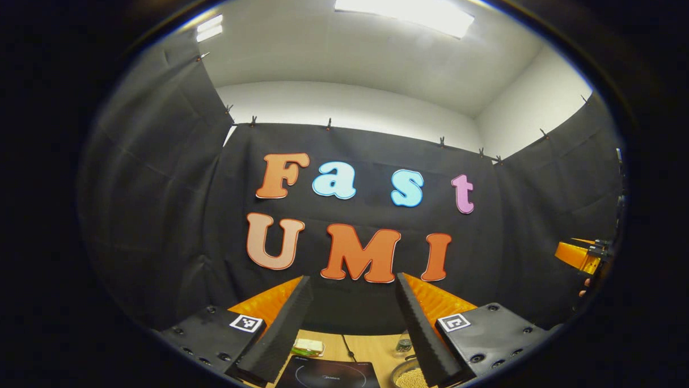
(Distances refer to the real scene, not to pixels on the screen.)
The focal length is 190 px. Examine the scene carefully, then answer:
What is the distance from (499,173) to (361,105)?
5.948 ft

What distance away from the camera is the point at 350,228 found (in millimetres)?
829

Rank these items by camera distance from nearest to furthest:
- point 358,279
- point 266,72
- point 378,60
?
point 358,279 → point 378,60 → point 266,72

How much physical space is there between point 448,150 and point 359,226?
0.791m

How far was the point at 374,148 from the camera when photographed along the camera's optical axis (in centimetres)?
103.5

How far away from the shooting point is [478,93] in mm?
1538

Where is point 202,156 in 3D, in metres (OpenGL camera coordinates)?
(-0.826, 0.247, -0.791)

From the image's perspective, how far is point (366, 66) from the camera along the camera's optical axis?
1.735 meters

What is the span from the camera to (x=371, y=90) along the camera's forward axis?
6.732ft

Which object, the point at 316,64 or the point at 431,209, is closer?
the point at 431,209

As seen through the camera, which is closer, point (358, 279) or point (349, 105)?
point (358, 279)

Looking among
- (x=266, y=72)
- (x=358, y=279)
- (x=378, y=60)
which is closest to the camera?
(x=358, y=279)

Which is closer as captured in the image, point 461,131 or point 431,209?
point 431,209

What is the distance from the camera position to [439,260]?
2.415ft

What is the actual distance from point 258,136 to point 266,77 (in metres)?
1.925

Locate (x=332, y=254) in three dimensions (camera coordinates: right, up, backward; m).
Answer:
(-0.056, -0.319, -0.790)

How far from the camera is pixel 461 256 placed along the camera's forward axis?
0.733 m

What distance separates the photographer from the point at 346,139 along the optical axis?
1.069m

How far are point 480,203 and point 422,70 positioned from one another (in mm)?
1942

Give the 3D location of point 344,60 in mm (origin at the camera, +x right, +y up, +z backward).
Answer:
(-15, 1889, -1668)

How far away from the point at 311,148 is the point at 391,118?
1.401 meters

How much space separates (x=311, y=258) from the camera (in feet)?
2.586

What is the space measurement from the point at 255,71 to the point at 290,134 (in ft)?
6.682
